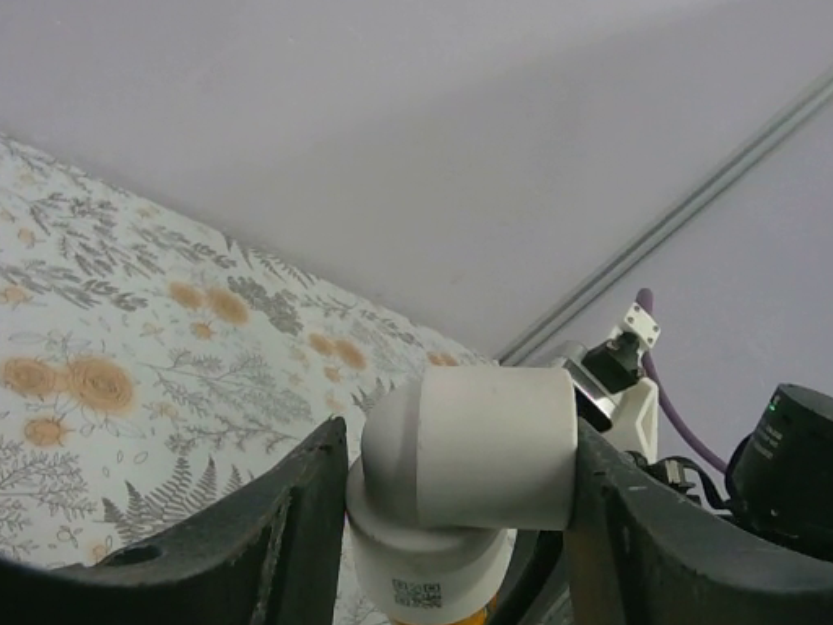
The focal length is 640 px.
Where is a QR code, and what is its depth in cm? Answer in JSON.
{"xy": [412, 596], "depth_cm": 14.2}
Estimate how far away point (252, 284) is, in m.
0.619
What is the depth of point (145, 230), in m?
0.546
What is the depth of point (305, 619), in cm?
10.4
